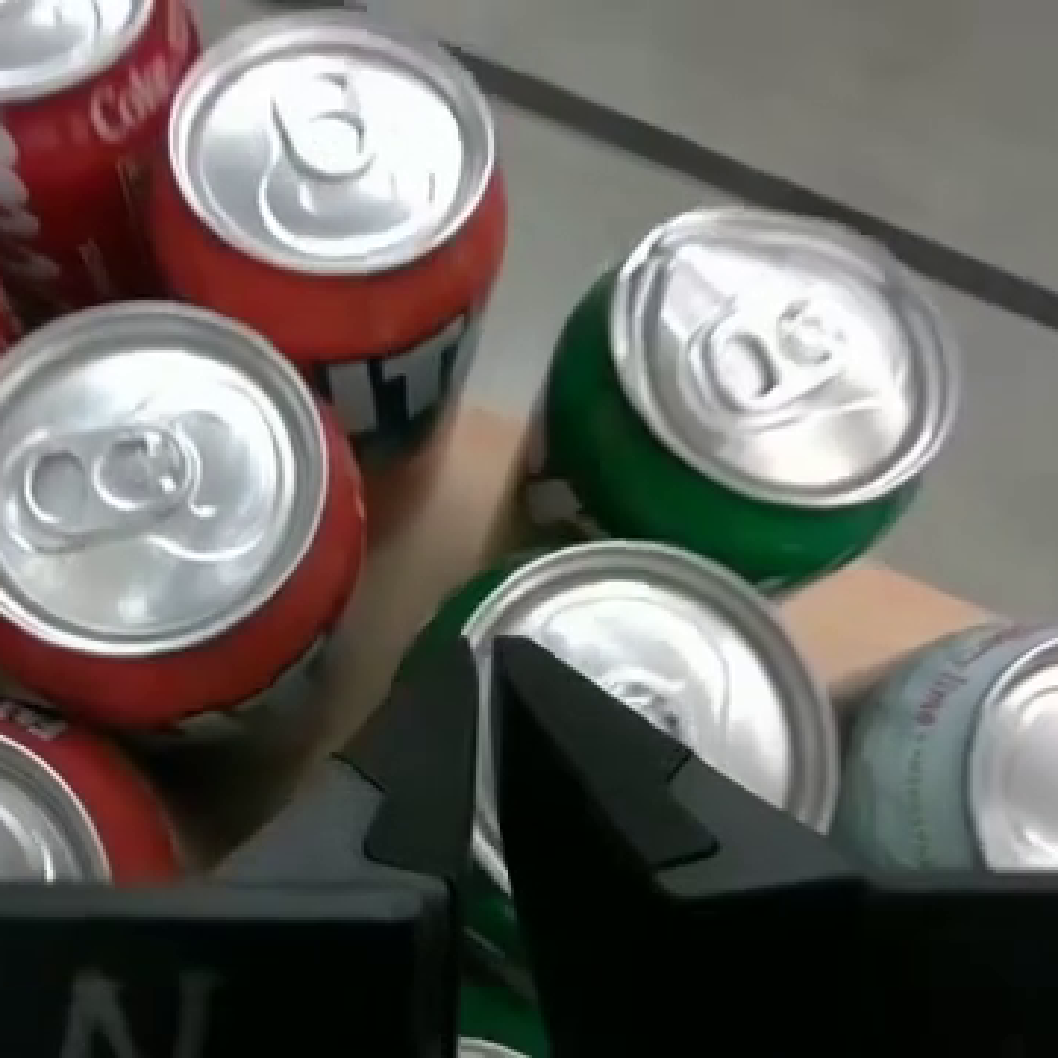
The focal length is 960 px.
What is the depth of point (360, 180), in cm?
15.4
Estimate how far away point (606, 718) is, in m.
0.082
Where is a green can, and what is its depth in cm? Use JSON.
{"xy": [750, 386], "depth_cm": 14.4}
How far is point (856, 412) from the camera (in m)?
0.144
